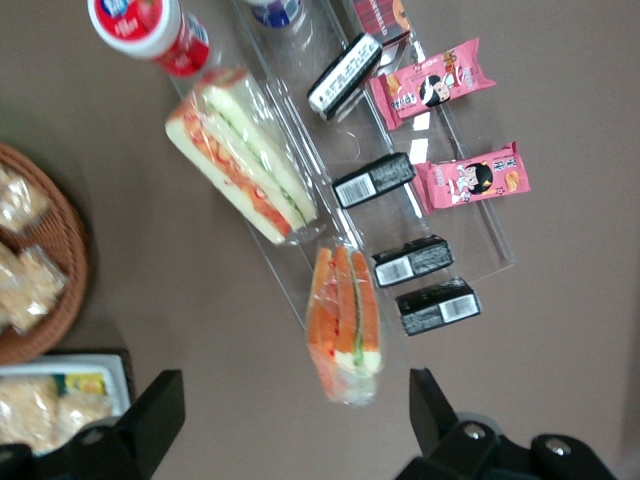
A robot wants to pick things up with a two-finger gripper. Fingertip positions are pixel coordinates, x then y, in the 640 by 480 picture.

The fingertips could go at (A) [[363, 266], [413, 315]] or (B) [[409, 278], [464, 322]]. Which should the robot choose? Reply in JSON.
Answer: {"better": "B", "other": "finger_hits_object"}

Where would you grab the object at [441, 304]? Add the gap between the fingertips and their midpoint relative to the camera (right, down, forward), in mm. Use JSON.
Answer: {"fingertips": [[419, 272], [441, 332]], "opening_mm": 69, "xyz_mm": [108, 63, 390]}

